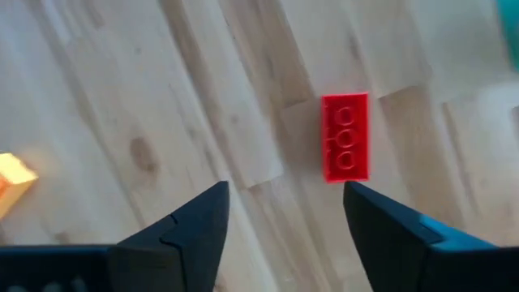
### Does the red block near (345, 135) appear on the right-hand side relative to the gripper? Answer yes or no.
Yes.

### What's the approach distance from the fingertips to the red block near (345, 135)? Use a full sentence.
Only counting the approach direction, the red block near (345, 135) is forward of the fingertip plane by 87 millimetres.

